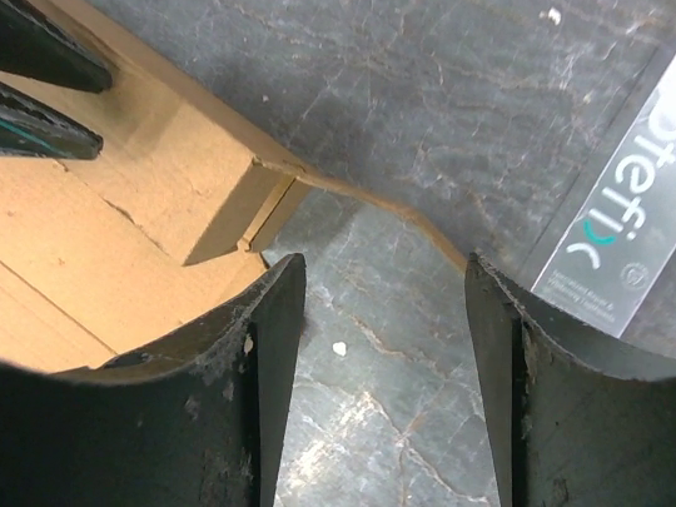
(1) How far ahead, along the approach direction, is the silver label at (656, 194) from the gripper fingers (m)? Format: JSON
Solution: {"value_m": 0.053}
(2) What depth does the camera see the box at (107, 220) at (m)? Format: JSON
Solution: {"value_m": 0.260}
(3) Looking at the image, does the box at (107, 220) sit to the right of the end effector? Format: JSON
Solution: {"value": false}
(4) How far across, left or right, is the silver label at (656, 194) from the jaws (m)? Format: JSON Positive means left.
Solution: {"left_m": -0.116}
